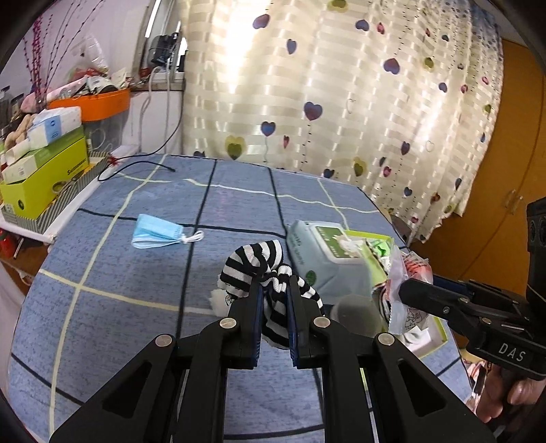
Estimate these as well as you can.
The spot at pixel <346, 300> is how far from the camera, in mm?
240
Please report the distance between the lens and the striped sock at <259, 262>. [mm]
128
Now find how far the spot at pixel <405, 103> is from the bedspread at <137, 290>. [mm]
900
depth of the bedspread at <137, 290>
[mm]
231
